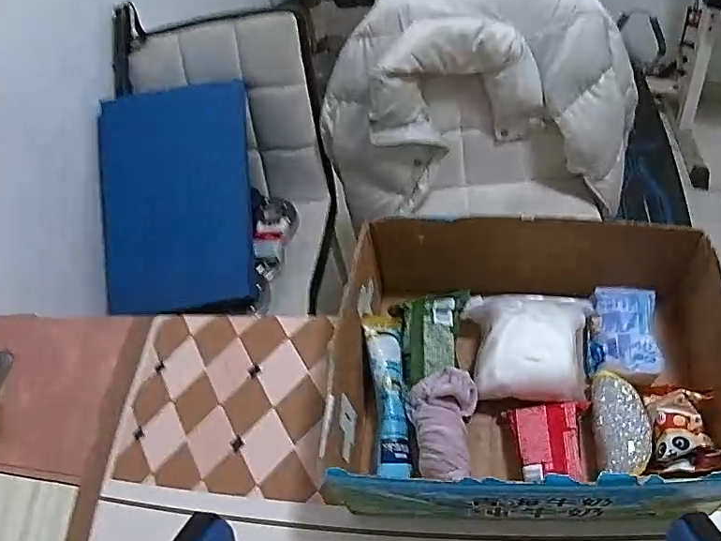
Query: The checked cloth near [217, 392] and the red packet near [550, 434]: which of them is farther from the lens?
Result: the checked cloth
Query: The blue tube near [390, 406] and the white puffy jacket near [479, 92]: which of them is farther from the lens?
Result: the white puffy jacket
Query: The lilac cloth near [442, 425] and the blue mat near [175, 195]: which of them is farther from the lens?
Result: the blue mat
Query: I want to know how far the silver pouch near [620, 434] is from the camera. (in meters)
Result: ~0.479 meters
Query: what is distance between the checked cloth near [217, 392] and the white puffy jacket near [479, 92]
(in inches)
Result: ~29.3 inches
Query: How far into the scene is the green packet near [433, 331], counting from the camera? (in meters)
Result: ~0.532 meters
